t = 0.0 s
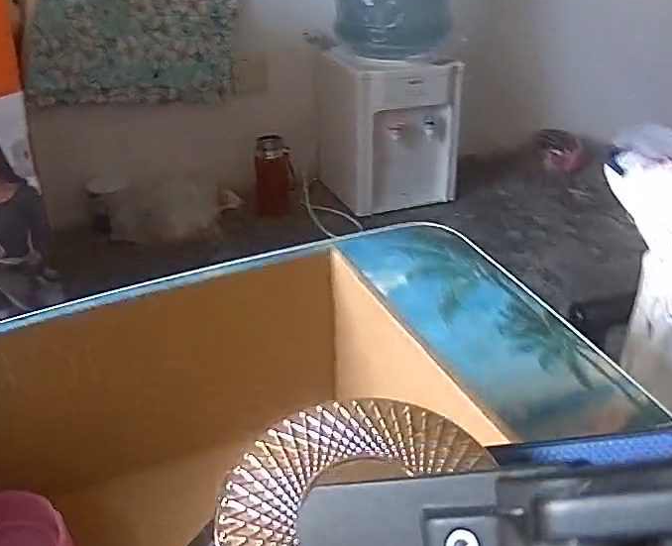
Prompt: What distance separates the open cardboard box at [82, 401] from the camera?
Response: 37.9 centimeters

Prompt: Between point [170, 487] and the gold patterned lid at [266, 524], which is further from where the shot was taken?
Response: point [170, 487]

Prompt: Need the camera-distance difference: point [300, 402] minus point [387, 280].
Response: -15.8 centimeters

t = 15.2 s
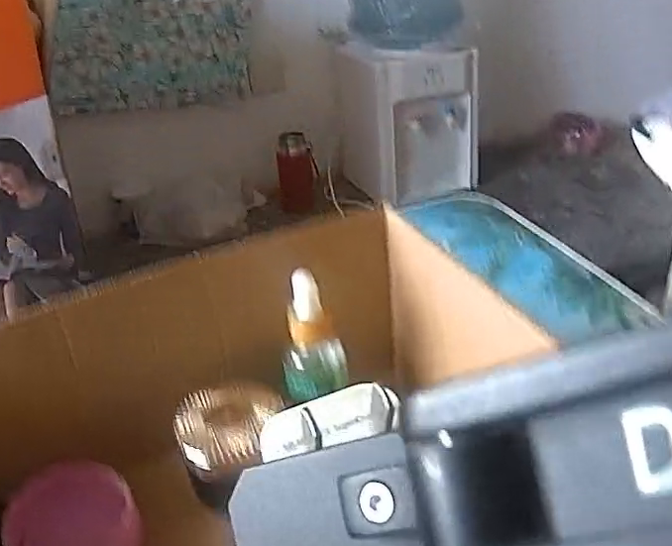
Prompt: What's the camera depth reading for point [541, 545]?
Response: 6.4 centimeters

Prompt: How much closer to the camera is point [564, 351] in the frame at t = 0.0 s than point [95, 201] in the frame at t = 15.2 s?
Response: 121.1 centimeters

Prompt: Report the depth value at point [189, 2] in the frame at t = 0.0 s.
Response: 160.1 centimeters

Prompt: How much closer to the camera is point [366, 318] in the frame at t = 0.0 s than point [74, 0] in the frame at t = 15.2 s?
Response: 113.5 centimeters

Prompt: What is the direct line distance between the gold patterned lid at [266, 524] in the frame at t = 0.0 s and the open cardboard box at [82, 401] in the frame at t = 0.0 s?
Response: 28.1 centimeters

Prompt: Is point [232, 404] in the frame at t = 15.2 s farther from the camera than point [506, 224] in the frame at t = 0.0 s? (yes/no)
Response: no

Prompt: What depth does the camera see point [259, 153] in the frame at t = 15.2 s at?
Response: 181.9 centimeters

